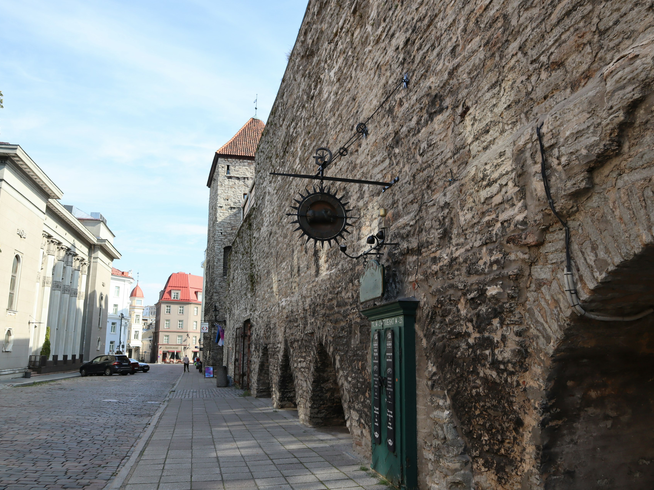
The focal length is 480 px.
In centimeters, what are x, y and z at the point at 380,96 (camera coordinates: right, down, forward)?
(65, -183, 591)

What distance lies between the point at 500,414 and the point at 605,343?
2.88ft

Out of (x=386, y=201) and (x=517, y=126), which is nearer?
(x=517, y=126)

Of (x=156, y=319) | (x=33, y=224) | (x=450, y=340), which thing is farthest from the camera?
(x=156, y=319)

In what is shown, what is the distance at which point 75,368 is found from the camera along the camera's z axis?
108 ft

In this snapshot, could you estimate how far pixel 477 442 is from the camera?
11.8 ft

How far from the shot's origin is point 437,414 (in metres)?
4.17

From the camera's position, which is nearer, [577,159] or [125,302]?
[577,159]

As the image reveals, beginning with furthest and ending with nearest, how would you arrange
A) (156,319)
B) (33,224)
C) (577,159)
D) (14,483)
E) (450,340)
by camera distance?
1. (156,319)
2. (33,224)
3. (14,483)
4. (450,340)
5. (577,159)

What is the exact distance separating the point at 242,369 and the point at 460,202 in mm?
14356

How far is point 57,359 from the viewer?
29.4m

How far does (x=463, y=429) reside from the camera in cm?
379

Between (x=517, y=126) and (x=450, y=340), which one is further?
(x=450, y=340)

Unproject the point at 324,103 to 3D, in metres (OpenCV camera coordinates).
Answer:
(-0.04, -2.50, 8.46)

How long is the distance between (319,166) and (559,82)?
5023 millimetres

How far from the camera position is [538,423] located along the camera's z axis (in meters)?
2.98

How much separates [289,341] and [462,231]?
6.64 meters

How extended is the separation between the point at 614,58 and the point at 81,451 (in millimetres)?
7390

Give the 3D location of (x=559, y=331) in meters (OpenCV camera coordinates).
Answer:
(1.34, 0.50, 2.81)

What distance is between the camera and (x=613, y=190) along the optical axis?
252 cm

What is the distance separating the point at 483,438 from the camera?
3.52 m

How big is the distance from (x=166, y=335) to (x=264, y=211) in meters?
58.1

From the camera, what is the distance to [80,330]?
3475 centimetres
